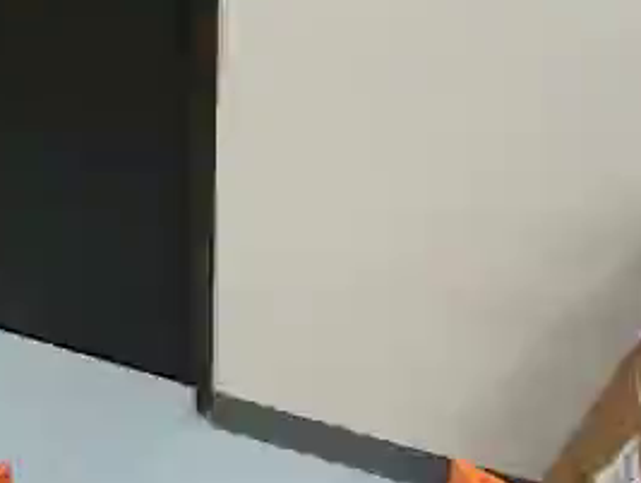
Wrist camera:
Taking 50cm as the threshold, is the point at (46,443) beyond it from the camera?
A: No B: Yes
B
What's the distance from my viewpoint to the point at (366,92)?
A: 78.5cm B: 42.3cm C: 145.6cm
A
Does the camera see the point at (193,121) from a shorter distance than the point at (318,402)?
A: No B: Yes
B
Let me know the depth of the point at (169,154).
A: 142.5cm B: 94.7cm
B
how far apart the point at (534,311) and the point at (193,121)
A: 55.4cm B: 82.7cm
A
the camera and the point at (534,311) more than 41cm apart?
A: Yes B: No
A
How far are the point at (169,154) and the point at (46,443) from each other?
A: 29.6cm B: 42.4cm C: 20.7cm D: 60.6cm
D
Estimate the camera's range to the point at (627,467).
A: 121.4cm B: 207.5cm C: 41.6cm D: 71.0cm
D
